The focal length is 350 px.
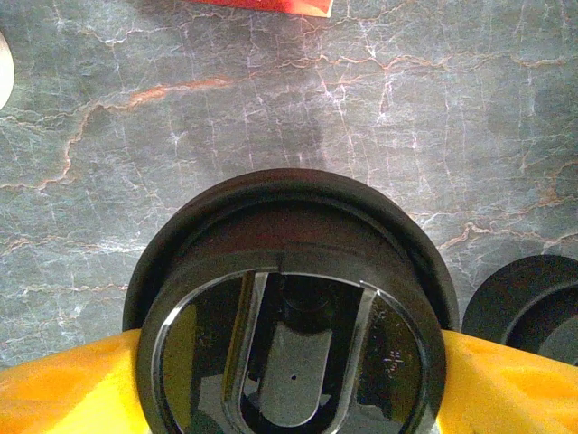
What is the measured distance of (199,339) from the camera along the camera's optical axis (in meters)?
0.077

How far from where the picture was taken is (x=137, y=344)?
0.081 metres

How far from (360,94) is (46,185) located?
0.179 m

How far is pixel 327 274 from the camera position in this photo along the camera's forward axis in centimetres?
7.0

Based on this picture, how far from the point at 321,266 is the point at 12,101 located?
0.672ft

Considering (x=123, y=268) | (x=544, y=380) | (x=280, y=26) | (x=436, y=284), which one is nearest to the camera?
(x=544, y=380)

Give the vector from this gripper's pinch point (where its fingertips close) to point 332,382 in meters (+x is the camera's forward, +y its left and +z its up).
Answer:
(-0.013, -0.009, -0.003)

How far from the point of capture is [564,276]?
0.177 m

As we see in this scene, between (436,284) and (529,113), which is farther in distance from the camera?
(529,113)

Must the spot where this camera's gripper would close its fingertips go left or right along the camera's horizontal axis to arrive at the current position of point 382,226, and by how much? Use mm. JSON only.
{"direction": "right", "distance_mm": 22}

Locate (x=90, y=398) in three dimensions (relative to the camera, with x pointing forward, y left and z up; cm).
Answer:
(6.2, 3.6, -3.2)

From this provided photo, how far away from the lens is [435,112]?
0.186m

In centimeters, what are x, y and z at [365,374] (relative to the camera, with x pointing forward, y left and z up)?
(8.1, -1.7, -3.7)

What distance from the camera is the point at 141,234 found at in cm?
20.1

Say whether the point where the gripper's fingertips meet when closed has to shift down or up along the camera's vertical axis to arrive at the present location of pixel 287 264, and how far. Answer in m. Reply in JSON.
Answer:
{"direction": "up", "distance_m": 0.025}

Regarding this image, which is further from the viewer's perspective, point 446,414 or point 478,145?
point 478,145

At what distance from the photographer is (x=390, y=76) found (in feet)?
0.597

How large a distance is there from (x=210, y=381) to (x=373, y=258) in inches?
1.82

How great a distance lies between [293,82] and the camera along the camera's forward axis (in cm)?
18.3

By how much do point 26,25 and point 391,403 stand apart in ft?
0.758

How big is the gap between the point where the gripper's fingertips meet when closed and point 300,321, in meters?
0.019

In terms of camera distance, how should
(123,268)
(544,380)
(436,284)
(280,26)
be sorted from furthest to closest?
(123,268)
(280,26)
(436,284)
(544,380)

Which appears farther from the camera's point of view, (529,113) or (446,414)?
(529,113)

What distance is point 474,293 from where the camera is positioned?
0.208 m

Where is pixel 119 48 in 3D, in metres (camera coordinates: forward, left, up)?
(0.179, 0.089, 0.085)

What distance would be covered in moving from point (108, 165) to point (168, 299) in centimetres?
14.7

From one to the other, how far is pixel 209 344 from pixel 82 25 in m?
0.182
